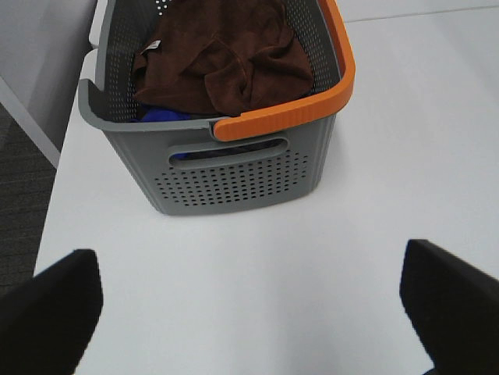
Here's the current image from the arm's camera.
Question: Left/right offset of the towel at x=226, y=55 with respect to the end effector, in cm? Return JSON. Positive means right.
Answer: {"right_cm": -2.2}

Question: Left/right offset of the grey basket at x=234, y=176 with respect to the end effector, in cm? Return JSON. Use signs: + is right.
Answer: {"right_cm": -1.1}

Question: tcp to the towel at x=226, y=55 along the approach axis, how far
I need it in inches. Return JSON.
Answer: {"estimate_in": 16.8}

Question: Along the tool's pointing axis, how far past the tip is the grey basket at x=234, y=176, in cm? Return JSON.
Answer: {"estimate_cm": 28.8}

